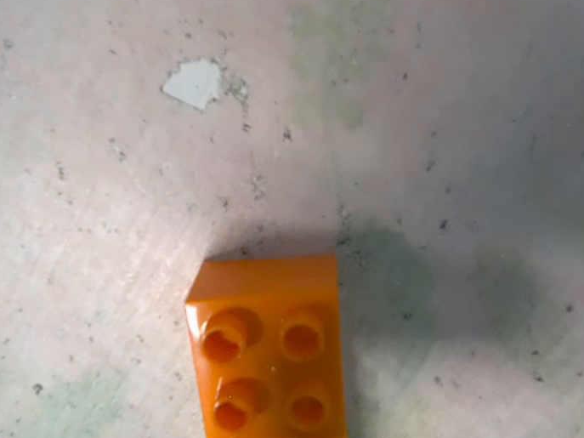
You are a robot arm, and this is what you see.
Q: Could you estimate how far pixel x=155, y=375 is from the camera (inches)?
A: Around 5.9 in
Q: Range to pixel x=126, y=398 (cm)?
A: Around 15.1 cm
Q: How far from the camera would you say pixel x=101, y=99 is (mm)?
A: Around 127 mm
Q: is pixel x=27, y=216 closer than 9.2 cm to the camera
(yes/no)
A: No
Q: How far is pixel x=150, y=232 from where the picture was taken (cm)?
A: Around 13.6 cm
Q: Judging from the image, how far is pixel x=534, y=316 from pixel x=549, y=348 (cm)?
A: Around 0.9 cm
